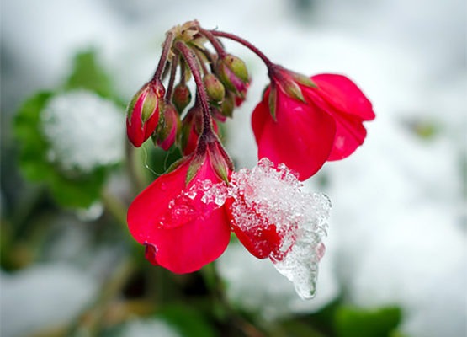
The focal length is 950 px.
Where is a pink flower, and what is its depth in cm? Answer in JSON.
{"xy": [183, 213], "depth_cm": 16.1}
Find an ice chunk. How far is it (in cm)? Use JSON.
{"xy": [284, 219], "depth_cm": 16.3}
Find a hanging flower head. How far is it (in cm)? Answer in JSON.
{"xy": [208, 170], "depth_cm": 17.0}
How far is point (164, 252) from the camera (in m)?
0.16
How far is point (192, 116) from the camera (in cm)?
18.5
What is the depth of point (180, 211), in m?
0.16
